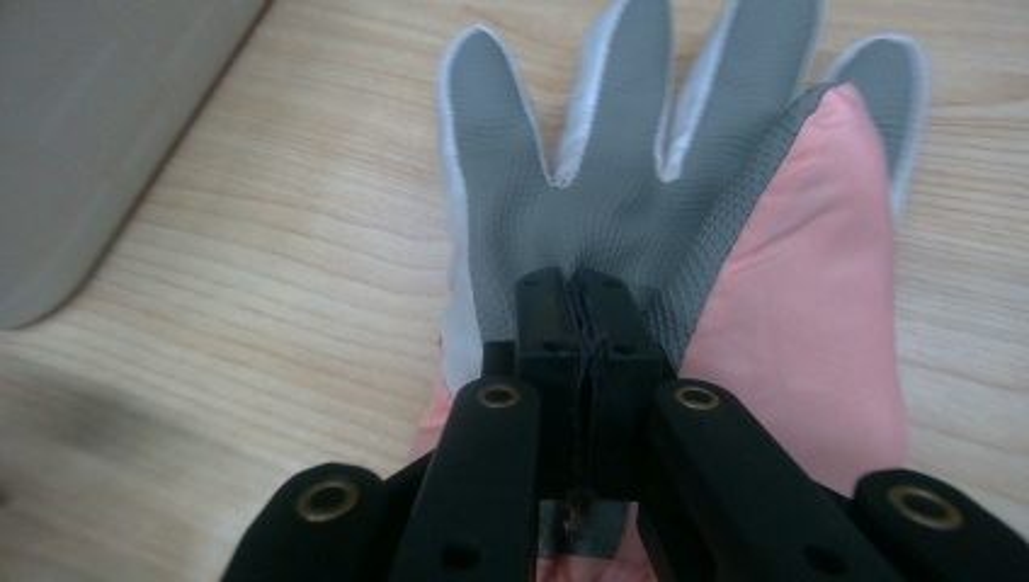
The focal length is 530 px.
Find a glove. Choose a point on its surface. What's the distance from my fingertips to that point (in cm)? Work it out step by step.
Where the fingertips would meet: pixel (555, 321), depth ~ 11.2 cm
Glove: pixel (709, 195), depth ~ 15.1 cm
Forward = object depth - fingertip depth = 15.1 - 11.2 = 3.9 cm
Right of the fingertips ~ 4.7 cm
Down from the fingertips ~ -3.4 cm
Distance = sqrt(forward**2 + right**2 + down**2) = sqrt(3.9**2 + 4.7**2 + (-3.4)**2) = 7.0 cm
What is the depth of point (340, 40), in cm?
20.8
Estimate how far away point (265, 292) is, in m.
0.170
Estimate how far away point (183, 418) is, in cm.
15.8
